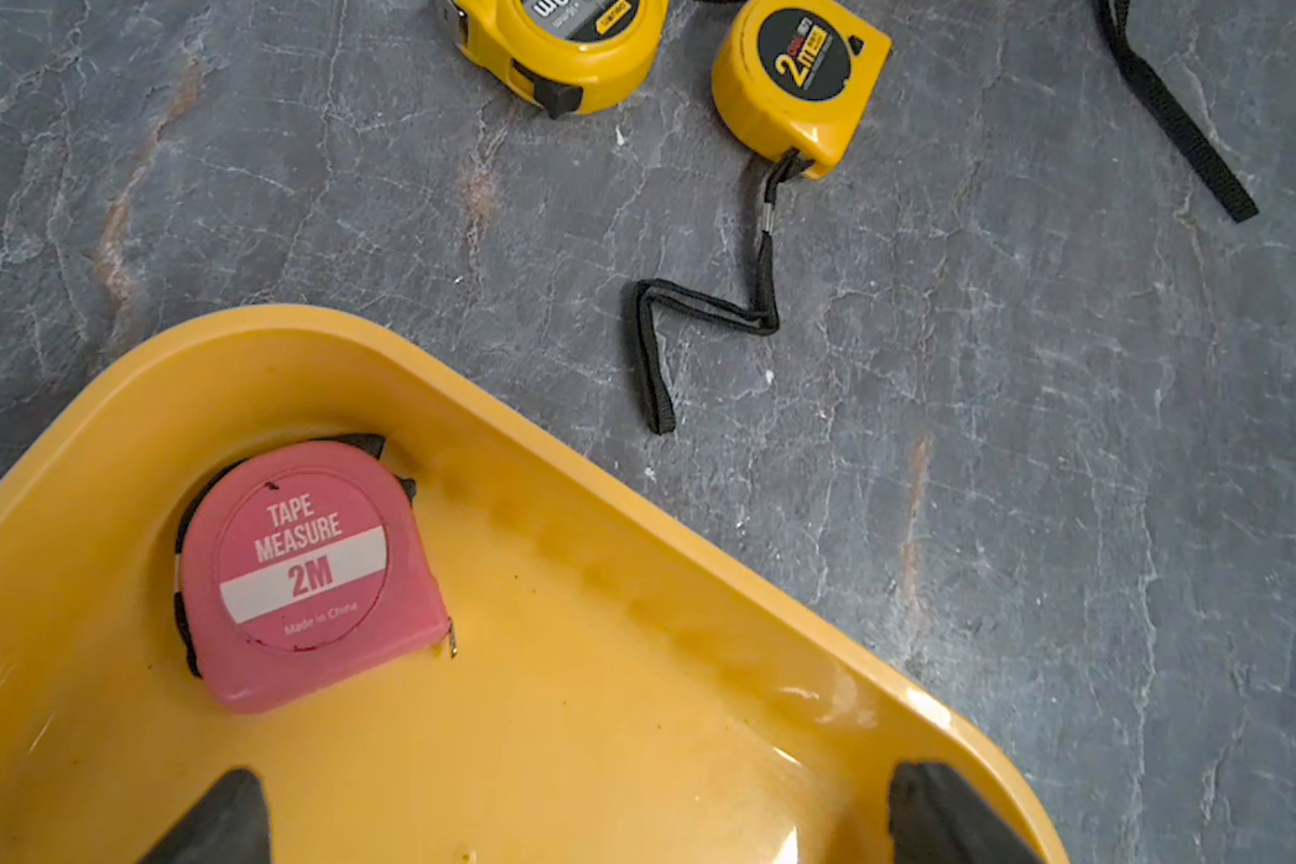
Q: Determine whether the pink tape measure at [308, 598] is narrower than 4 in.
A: Yes
